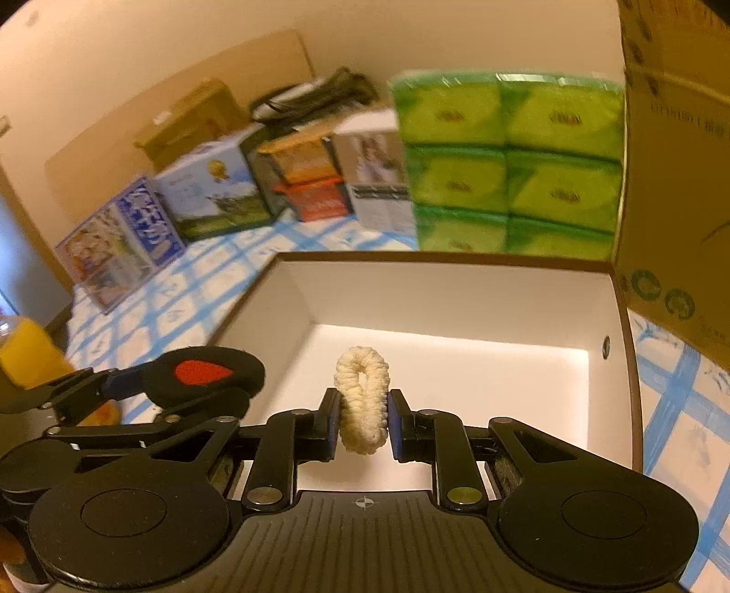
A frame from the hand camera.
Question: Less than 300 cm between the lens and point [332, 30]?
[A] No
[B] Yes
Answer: [B]

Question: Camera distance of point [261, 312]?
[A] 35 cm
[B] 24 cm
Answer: [A]

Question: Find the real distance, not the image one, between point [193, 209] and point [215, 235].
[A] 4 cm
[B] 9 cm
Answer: [B]

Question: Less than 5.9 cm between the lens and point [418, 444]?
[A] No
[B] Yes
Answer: [A]

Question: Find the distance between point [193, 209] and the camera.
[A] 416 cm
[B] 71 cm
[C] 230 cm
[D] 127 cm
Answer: [B]

